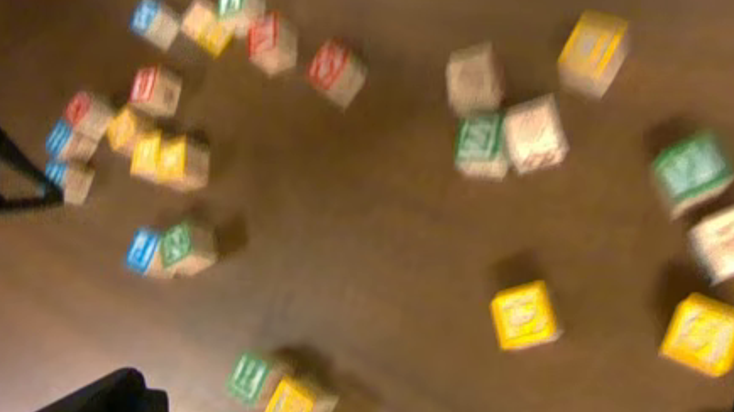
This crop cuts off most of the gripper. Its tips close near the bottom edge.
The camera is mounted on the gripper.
1. Is the gripper going to be short of the yellow block at (707, 328) even after moving 20 cm in the direction it points? Yes or no?
no
2. Lateral offset, tool tip to the yellow block at (707, 328) (centimeters)?
15.0 to the right
